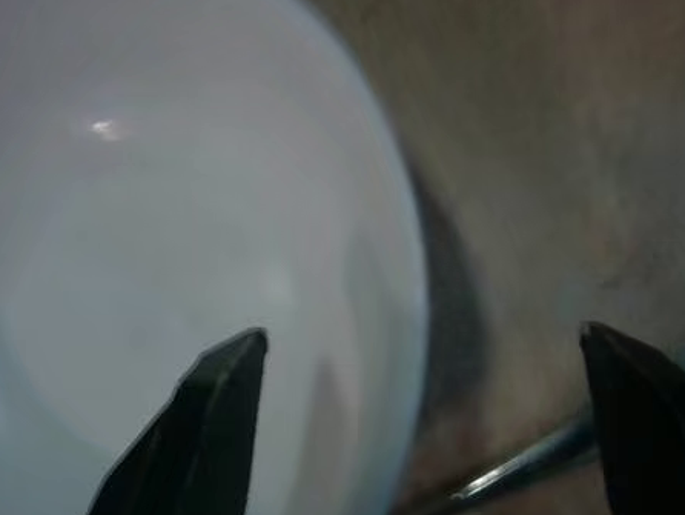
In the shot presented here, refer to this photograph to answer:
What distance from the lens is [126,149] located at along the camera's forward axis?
15.8cm

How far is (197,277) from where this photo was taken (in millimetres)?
154

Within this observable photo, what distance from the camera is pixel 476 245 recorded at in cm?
14.5

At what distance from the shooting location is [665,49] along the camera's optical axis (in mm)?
139

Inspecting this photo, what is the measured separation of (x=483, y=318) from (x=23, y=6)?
0.123 meters

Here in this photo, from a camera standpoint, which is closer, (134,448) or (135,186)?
(134,448)

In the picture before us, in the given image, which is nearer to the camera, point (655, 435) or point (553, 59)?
point (655, 435)

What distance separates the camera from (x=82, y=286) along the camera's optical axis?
161mm

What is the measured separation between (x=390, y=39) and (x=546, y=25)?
38 millimetres

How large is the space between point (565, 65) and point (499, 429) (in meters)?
0.085

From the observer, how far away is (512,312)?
14.0 centimetres

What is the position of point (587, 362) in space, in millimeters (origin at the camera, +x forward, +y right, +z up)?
(101, 40, -17)

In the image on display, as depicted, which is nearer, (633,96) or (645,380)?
(645,380)

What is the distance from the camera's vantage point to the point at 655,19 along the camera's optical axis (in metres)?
0.140

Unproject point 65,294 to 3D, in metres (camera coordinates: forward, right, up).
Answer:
(0.162, -0.071, -0.009)

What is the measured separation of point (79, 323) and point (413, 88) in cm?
10.3

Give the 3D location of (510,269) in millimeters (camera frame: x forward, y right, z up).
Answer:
(142, 39, -3)

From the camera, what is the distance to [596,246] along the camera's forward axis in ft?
0.451

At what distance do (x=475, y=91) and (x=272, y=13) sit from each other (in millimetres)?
57

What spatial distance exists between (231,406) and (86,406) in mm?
86

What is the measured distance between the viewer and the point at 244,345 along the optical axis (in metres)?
0.099
